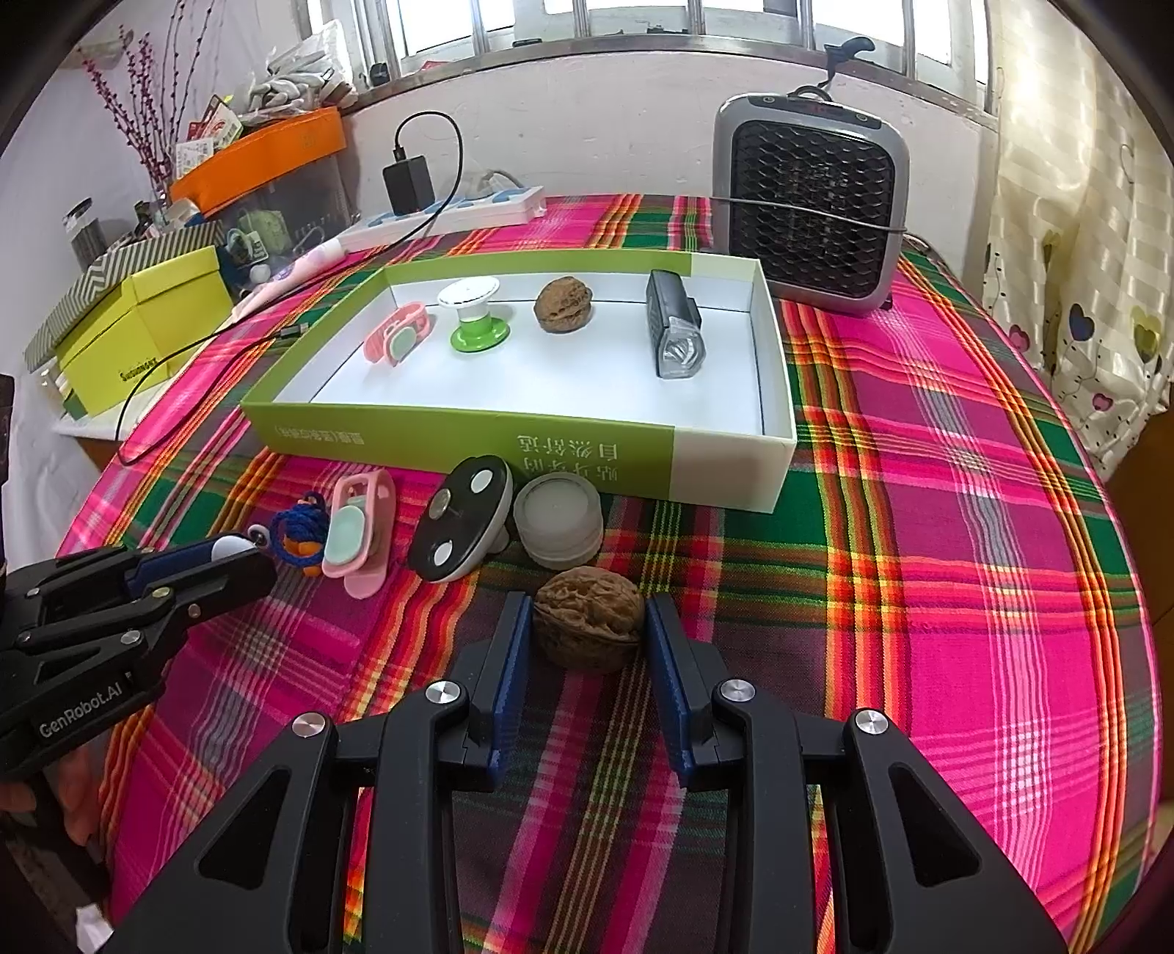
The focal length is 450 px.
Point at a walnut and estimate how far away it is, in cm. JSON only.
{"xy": [588, 614], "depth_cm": 10.9}
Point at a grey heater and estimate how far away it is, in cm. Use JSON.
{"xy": [808, 173], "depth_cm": 17.5}
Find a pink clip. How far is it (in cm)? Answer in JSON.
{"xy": [409, 323], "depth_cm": 23.5}
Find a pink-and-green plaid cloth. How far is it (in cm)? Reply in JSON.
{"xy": [939, 571], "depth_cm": 12.3}
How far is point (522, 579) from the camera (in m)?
0.142
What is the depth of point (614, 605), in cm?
10.9
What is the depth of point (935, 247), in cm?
41.1
